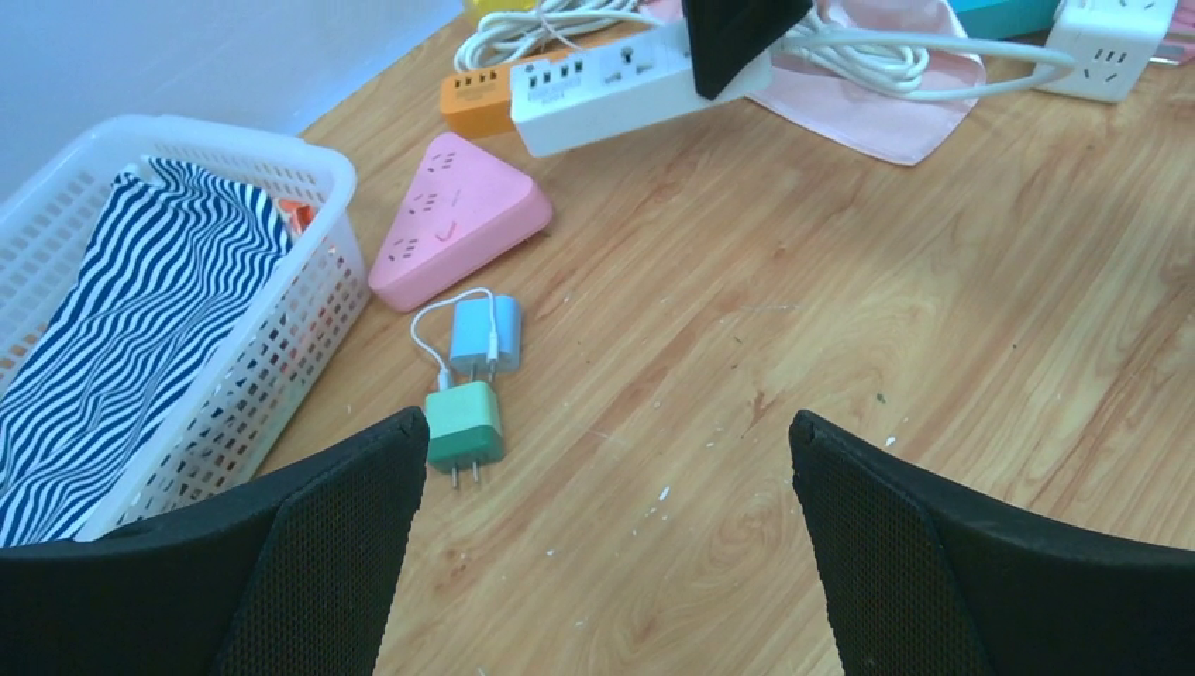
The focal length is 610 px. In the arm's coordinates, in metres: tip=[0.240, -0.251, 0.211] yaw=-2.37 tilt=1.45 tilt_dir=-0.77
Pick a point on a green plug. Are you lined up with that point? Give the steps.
Green plug: pixel (465, 427)
Spot straight below the gripper: (687, 587)
Gap right in the picture ~ -0.120 m
Gap up in the picture ~ 0.083 m
Picture right, in the arm's axes = (cos(yaw), sin(yaw)) = (cos(-2.37), sin(-2.37)) = (-0.717, -0.697)
Picture up, in the arm's axes = (-sin(yaw), cos(yaw)) = (0.697, -0.717)
Move = gap right * picture right + gap up * picture up = -0.120 * (-0.717, -0.697) + 0.083 * (0.697, -0.717) = (0.144, 0.024) m
Goal = tip + move = (0.240, -0.251) + (0.144, 0.024) = (0.384, -0.227) m
Distance to move = sqrt(0.144**2 + 0.024**2) = 0.146 m
Lined up (within 0.02 m)? 0.146 >= 0.02, so no
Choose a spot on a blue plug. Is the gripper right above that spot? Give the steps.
Blue plug: pixel (481, 331)
Spot straight below the gripper: (687, 587)
Gap right in the picture ~ -0.118 m
Gap up in the picture ~ 0.147 m
Picture right, in the arm's axes = (cos(yaw), sin(yaw)) = (cos(-2.37), sin(-2.37)) = (-0.717, -0.697)
Picture up, in the arm's axes = (-sin(yaw), cos(yaw)) = (0.697, -0.717)
Move = gap right * picture right + gap up * picture up = -0.118 * (-0.717, -0.697) + 0.147 * (0.697, -0.717) = (0.187, -0.023) m
Goal = tip + move = (0.240, -0.251) + (0.187, -0.023) = (0.427, -0.274) m
Distance to move = sqrt(0.187**2 + (-0.023)**2) = 0.188 m
Lined up (within 0.02 m)? 0.188 >= 0.02, so no
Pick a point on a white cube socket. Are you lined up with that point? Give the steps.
White cube socket: pixel (1113, 42)
Spot straight below the gripper: (687, 587)
Gap right in the picture ~ 0.287 m
Gap up in the picture ~ 0.305 m
Picture right, in the arm's axes = (cos(yaw), sin(yaw)) = (cos(-2.37), sin(-2.37)) = (-0.717, -0.697)
Picture up, in the arm's axes = (-sin(yaw), cos(yaw)) = (0.697, -0.717)
Move = gap right * picture right + gap up * picture up = 0.287 * (-0.717, -0.697) + 0.305 * (0.697, -0.717) = (0.007, -0.419) m
Goal = tip + move = (0.240, -0.251) + (0.007, -0.419) = (0.247, -0.670) m
Distance to move = sqrt(0.007**2 + (-0.419)**2) = 0.419 m
Lined up (within 0.02 m)? 0.419 >= 0.02, so no
